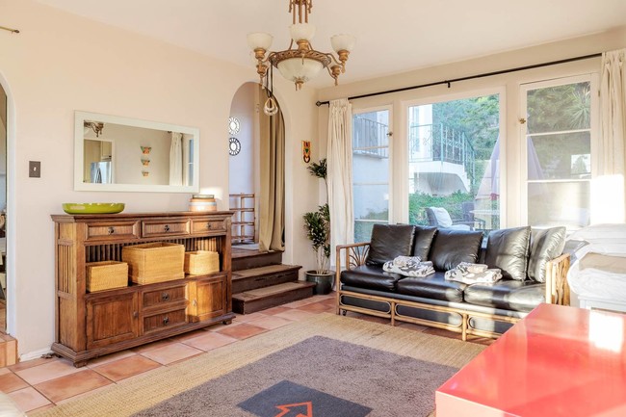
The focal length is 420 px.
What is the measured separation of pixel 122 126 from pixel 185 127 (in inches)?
24.7

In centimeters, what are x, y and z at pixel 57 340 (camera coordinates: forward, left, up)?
(326, 196, -101)

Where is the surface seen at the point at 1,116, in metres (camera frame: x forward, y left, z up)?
(4.02, 2.95, 0.87)

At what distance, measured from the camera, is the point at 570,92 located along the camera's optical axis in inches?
158

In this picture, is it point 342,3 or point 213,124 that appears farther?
point 213,124

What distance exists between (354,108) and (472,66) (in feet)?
4.89

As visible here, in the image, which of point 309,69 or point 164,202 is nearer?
point 309,69

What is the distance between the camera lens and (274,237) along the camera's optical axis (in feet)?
18.6

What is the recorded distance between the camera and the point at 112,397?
8.34 ft

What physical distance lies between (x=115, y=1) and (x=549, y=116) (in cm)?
396

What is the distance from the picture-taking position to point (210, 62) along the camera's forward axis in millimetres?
4438

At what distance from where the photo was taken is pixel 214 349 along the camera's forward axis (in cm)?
338

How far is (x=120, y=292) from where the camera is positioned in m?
3.25

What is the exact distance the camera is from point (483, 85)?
4.48m

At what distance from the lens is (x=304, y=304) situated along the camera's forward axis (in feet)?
15.8

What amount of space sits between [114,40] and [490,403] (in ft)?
12.8

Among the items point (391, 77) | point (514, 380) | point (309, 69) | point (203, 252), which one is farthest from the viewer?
point (391, 77)

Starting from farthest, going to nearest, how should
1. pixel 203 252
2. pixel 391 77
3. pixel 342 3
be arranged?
pixel 391 77 → pixel 203 252 → pixel 342 3

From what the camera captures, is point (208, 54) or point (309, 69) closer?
point (309, 69)

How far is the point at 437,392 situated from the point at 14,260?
10.7ft

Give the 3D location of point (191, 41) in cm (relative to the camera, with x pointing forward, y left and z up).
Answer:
(407, 117, 160)

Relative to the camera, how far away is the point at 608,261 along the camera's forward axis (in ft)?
8.43

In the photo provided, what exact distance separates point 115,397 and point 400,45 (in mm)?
3793
